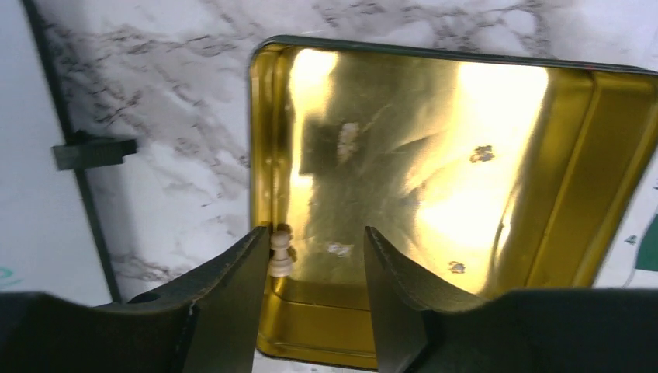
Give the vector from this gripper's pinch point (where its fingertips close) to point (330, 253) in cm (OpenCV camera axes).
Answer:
(0.6, 2.3, 7.4)

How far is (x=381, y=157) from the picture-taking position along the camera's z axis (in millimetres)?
197

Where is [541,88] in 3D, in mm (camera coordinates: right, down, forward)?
(111, -54, 176)

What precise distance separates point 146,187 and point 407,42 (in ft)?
0.603

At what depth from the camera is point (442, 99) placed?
18.2 centimetres

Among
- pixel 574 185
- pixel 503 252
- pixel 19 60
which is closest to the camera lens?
pixel 19 60

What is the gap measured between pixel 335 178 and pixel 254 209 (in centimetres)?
5.1

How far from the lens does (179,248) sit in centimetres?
23.5

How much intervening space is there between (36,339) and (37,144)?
18.7 cm

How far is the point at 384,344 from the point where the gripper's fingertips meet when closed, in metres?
0.064

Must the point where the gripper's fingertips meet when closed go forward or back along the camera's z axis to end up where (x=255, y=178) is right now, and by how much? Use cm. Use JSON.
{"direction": "forward", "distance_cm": 3.6}

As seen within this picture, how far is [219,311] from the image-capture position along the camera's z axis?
0.259ft

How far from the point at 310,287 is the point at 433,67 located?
15.9 cm

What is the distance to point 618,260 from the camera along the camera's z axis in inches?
8.30

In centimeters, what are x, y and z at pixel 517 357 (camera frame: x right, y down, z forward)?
(1.9, 1.7, 3.5)

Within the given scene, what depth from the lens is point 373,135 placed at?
0.630 feet

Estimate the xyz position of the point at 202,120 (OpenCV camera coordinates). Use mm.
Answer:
(-77, -42, 199)

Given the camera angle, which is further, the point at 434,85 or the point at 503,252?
the point at 503,252

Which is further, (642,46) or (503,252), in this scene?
(503,252)

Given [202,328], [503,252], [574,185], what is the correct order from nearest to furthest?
[202,328] → [574,185] → [503,252]

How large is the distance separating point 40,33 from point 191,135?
8.2 cm

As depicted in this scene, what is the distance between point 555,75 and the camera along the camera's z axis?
173 mm

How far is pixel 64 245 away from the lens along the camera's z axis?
0.633 feet

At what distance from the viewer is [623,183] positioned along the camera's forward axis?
184mm

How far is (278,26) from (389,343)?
0.529ft

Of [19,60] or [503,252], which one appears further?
[503,252]

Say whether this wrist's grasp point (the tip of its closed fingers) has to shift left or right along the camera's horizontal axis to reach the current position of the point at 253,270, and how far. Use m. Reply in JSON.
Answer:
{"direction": "left", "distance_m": 0.019}
